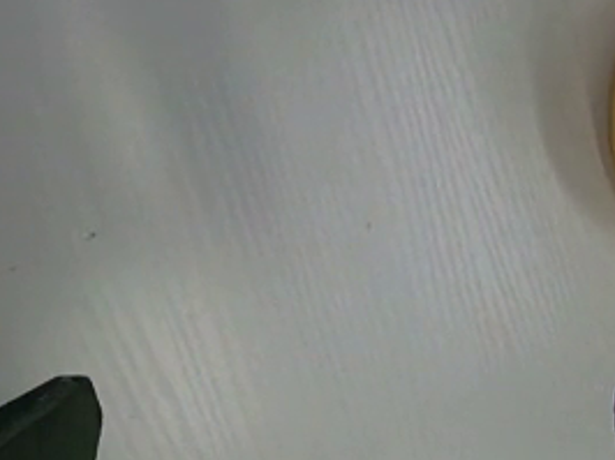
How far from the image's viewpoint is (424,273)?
0.297m

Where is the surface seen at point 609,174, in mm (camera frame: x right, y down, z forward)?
(106, -19, 313)

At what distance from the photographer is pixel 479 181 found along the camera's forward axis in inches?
11.73

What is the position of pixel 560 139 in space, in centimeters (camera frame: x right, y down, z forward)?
(8.6, -3.0, 30.5)

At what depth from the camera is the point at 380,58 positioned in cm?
28.0

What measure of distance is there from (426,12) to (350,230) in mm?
71

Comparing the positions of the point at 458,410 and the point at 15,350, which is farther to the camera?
the point at 458,410

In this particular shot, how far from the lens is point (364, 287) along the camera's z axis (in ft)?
0.955

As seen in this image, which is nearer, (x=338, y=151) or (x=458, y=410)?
(x=338, y=151)

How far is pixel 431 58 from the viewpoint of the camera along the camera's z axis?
286 mm

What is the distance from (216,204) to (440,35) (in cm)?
8.8

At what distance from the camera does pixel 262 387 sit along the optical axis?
0.286m

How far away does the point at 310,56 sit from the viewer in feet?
0.898

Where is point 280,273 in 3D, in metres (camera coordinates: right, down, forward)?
(-0.008, 0.014, 0.282)

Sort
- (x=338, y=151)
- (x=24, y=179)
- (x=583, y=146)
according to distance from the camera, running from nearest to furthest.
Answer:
(x=24, y=179) < (x=338, y=151) < (x=583, y=146)

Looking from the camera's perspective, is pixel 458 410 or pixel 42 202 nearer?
pixel 42 202

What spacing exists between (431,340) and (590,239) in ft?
0.226

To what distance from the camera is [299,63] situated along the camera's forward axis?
0.273 m

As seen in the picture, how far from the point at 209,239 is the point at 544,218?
116 mm

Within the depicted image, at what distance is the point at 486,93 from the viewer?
0.294m

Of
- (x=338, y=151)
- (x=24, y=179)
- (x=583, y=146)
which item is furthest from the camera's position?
(x=583, y=146)

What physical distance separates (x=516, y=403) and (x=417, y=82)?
0.119m
